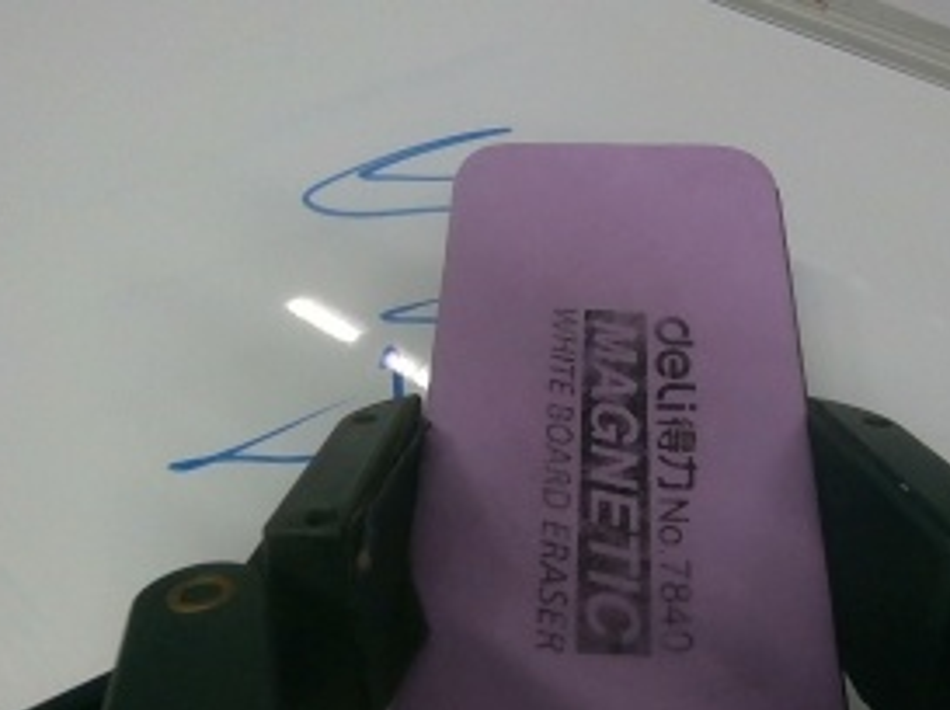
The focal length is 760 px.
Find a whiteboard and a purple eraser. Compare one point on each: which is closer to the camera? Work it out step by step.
Whiteboard: pixel (67, 234), depth: about 14.9 cm
Purple eraser: pixel (621, 704), depth: about 7.4 cm
Comparison: 7.4 < 14.9
Answer: purple eraser
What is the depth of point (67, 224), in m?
0.150
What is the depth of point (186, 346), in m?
0.137
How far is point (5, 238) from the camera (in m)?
0.149
